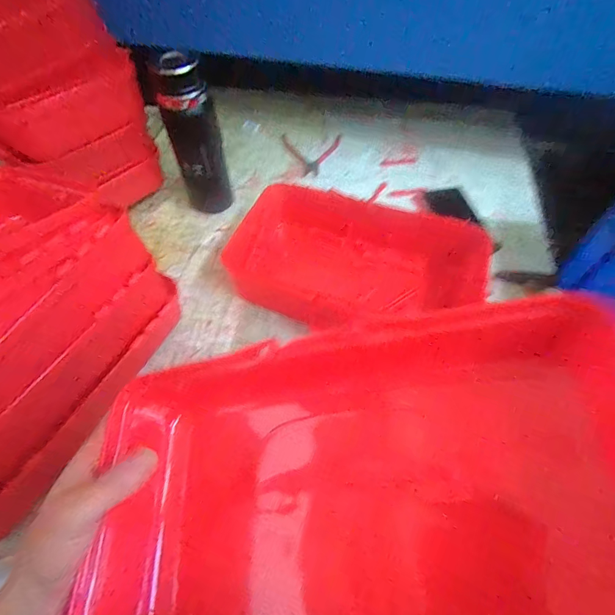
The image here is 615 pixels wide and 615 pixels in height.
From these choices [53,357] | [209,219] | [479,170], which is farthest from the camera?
[479,170]

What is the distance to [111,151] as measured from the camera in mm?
558

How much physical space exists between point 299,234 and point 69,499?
44.4 centimetres

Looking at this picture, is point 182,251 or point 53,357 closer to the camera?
point 53,357

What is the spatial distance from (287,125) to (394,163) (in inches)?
10.53

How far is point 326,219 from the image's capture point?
1.933 ft

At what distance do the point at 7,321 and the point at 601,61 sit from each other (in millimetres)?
994

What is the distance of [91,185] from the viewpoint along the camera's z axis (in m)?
0.55

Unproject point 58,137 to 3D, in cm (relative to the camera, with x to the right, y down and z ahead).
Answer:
(-34.8, -23.7, 49.8)

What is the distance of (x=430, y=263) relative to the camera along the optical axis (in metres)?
0.56

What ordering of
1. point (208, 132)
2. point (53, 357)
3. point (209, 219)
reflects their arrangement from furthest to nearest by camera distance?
1. point (209, 219)
2. point (208, 132)
3. point (53, 357)

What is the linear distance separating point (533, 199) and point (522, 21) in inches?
14.22

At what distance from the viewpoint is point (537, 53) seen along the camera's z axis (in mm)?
718

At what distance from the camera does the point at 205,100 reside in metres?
0.52

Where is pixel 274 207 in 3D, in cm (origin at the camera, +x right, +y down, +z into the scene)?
(-5.2, -15.7, 56.1)

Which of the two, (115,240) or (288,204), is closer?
(115,240)

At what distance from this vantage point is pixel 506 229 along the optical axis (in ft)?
2.09

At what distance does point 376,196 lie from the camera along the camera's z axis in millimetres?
681

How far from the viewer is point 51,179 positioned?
0.50m

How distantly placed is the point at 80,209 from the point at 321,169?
49.2 centimetres

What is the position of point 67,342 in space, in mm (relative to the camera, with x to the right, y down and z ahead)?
(-238, 35, 355)

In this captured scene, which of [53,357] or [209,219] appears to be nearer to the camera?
[53,357]

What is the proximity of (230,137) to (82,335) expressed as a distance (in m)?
0.55
